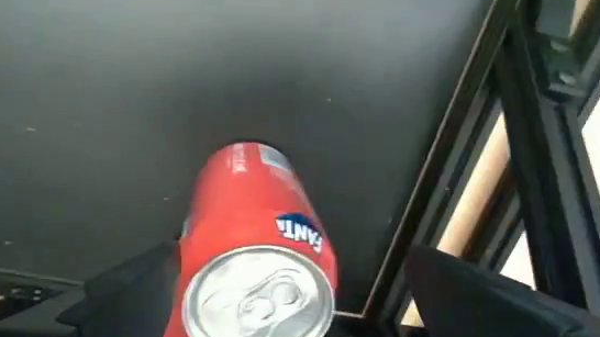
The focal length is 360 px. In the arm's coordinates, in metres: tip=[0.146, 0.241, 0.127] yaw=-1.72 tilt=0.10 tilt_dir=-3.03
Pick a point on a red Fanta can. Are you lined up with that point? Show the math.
Red Fanta can: pixel (252, 277)
Spot straight below the gripper: (272, 127)
Gap right in the picture: about -0.014 m
Gap up in the picture: about -0.021 m
Picture right, in the arm's axes = (cos(yaw), sin(yaw)) = (cos(-1.72), sin(-1.72)) = (-0.149, -0.989)
Picture up, in the arm's axes = (-sin(yaw), cos(yaw)) = (0.989, -0.149)
Move = gap right * picture right + gap up * picture up = -0.014 * (-0.149, -0.989) + (-0.021) * (0.989, -0.149) = (-0.019, 0.017) m
New position = tip + move = (0.146, 0.241) + (-0.019, 0.017) = (0.127, 0.258) m
Distance to move = sqrt((-0.019)^2 + 0.017^2) = 0.025 m
Lined up (within 0.02 m)? 0.025 >= 0.02, so no
